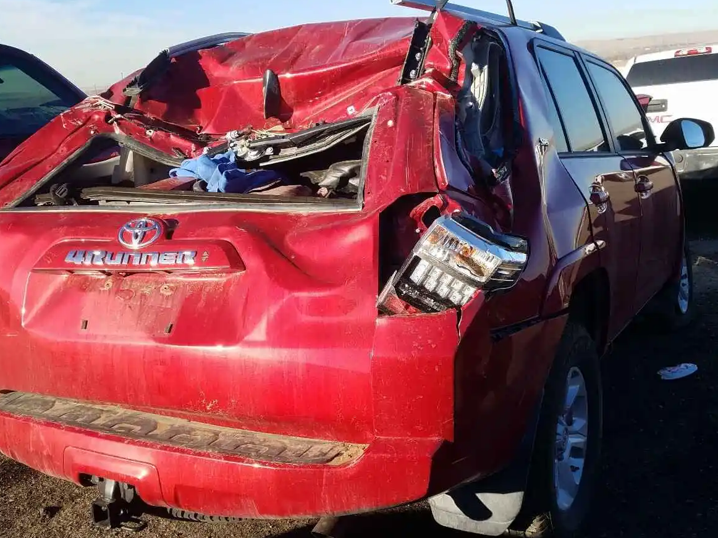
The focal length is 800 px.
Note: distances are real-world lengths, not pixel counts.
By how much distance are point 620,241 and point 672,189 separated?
5.01 ft

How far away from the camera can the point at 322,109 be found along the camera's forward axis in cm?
309

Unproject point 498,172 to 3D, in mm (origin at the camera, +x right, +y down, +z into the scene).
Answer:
(438, -305, 2507)

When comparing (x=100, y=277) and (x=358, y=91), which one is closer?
(x=100, y=277)

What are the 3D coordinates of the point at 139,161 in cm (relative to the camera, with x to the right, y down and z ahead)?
(-98, -48, 359)

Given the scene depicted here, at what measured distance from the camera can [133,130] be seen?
3308mm

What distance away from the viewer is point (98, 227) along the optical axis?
8.67ft

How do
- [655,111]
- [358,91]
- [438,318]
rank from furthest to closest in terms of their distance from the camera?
[655,111], [358,91], [438,318]

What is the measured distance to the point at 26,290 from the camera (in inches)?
105

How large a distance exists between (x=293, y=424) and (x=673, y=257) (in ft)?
11.4

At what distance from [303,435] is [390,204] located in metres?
0.70

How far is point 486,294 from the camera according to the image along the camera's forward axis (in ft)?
6.99

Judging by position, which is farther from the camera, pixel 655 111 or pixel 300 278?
pixel 655 111

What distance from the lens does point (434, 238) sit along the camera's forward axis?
208 cm

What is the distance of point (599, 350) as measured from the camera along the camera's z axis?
3.44 meters

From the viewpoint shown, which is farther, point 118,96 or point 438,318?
point 118,96

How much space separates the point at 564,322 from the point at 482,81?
88cm

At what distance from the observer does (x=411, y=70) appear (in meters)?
2.73

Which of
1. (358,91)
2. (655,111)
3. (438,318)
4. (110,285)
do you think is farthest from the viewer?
(655,111)

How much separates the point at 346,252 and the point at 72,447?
41.3 inches

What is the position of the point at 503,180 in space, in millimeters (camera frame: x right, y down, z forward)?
(455, -277, 2507)

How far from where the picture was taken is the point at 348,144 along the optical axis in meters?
3.18

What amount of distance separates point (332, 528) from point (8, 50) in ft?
14.2
